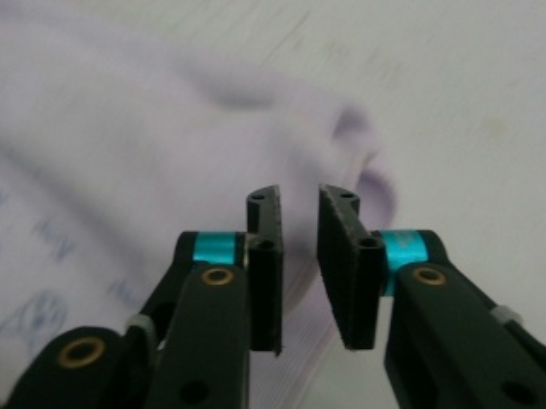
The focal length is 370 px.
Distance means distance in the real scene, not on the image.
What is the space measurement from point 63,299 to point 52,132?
91 millimetres

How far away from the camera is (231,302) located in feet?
0.20

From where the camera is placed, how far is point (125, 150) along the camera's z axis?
174 mm

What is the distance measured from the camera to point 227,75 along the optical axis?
20.2cm

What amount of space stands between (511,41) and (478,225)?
122mm

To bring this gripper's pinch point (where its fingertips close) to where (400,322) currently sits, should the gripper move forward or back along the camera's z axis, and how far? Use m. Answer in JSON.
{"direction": "back", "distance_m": 0.045}

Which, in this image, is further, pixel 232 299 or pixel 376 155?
pixel 376 155

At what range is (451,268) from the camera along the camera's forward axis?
0.247 feet

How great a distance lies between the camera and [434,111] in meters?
0.18

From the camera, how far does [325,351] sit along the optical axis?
0.430ft

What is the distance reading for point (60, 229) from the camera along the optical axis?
6.64 inches

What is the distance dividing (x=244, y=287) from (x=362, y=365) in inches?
3.22

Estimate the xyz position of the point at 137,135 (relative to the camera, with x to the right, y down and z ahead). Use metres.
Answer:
(-0.065, -0.033, 0.176)

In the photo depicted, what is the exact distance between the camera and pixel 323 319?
0.12 meters

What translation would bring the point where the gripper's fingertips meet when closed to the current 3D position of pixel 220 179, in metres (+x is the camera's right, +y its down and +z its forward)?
(-0.028, -0.017, 0.048)

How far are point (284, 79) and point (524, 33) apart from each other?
0.443 feet

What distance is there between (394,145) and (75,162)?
0.500ft

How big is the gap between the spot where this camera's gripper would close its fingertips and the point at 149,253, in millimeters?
69

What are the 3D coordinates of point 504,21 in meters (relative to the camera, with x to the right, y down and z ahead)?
(0.132, -0.105, 0.215)

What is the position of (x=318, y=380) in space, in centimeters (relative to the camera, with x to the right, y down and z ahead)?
(1.5, 6.0, 12.6)

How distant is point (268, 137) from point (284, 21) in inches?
4.45

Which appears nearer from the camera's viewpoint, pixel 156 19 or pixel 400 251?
pixel 400 251

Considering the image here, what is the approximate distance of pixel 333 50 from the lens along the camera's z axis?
0.714 ft

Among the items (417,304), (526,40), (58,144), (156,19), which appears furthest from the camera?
(156,19)

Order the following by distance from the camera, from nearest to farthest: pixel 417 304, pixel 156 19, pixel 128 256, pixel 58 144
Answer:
pixel 417 304 < pixel 128 256 < pixel 58 144 < pixel 156 19

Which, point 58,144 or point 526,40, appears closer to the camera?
point 58,144

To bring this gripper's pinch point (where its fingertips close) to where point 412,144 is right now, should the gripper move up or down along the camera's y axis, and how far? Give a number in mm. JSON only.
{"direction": "up", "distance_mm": 35}
